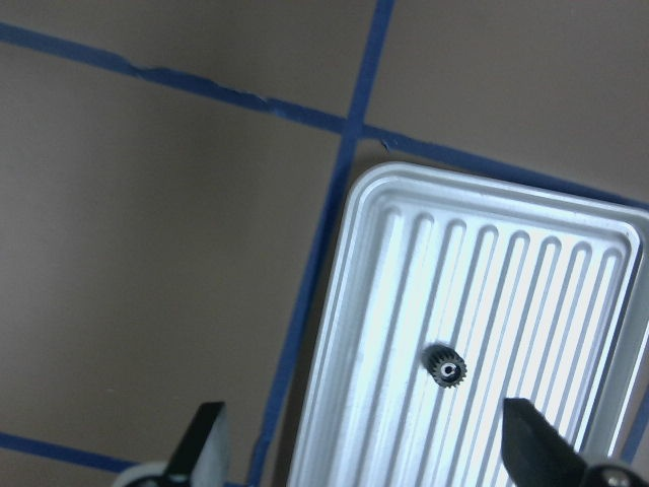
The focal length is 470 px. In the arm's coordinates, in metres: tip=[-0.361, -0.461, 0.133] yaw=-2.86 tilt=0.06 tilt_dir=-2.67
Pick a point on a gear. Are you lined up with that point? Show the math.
Gear: at (447, 367)
Spot straight below the gripper: (334, 319)
Error right in the picture ≈ 0.070 m
Error up in the picture ≈ -0.033 m
Picture right, in the arm's axes = (cos(yaw), sin(yaw)) = (cos(-2.86), sin(-2.86)) = (-0.961, -0.278)
Picture up, in the arm's axes = (-sin(yaw), cos(yaw)) = (0.278, -0.961)
Move = error right · picture right + error up · picture up = 0.070 · (-0.961, -0.278) + (-0.033) · (0.278, -0.961) = (-0.076, 0.012) m
New position = tip + move = (-0.361, -0.461) + (-0.076, 0.012) = (-0.437, -0.449) m
Length of the move = √((-0.076)² + 0.012²) = 0.077 m
Lined up (within 0.02 m)? 0.077 ≥ 0.02, so no
